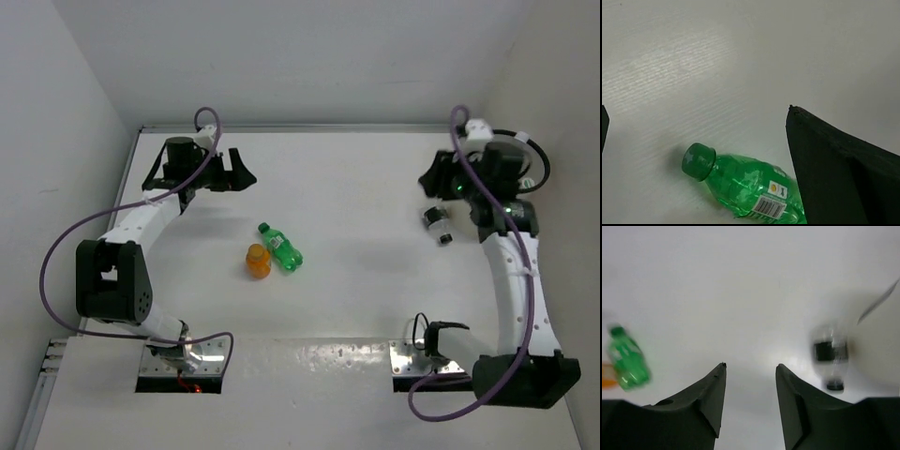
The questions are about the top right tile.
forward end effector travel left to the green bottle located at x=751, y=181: 3.0 centimeters
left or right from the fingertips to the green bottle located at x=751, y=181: right
